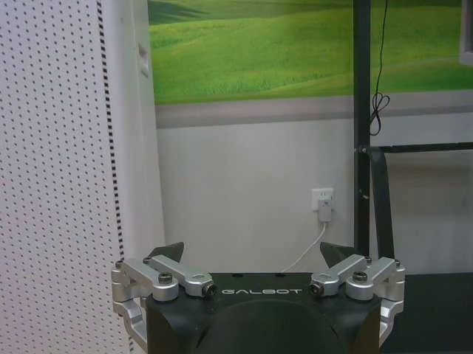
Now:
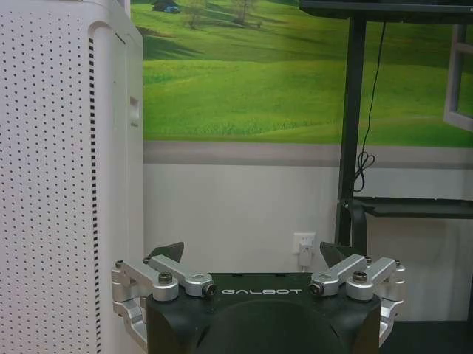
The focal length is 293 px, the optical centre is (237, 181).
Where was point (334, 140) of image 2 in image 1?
[346, 91]
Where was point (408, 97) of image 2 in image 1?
[419, 40]
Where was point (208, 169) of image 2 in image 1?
[220, 130]
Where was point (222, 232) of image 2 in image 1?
[238, 193]
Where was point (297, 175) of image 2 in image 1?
[310, 130]
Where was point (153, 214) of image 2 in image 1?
[169, 180]
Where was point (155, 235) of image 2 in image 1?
[172, 201]
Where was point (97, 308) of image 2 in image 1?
[121, 246]
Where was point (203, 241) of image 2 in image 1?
[220, 204]
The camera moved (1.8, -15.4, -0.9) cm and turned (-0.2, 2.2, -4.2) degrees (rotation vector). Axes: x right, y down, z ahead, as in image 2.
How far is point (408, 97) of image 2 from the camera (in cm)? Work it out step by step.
Same point in image 1: (419, 40)
Lens distortion: small
With the camera's turn undone = (419, 40) rotated by (0.2, -2.2, 4.2) degrees = (414, 55)
Disparity in y = 55 - 97 = -42 px
Pixels from centre = 55 - 181 = -126 px
Depth = (focal length · move down - pixels from centre · move ahead) / disparity = (293 · (-15.4) - (-126) · (-0.9)) / (-42) = (-4512.2 - 113.4) / (-42) = -4625.6 / (-42) = 110.1 cm
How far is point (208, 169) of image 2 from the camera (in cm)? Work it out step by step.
Same point in image 1: (220, 130)
Lens distortion: small
With the camera's turn undone = (220, 130) rotated by (0.2, -2.2, 4.2) degrees = (213, 127)
Disparity in y = 127 - 169 = -42 px
Pixels from centre = 127 - 181 = -54 px
Depth = (focal length · move down - pixels from centre · move ahead) / disparity = (293 · (-15.4) - (-54) · (-0.9)) / (-42) = (-4512.2 - 48.6) / (-42) = -4560.8 / (-42) = 108.6 cm
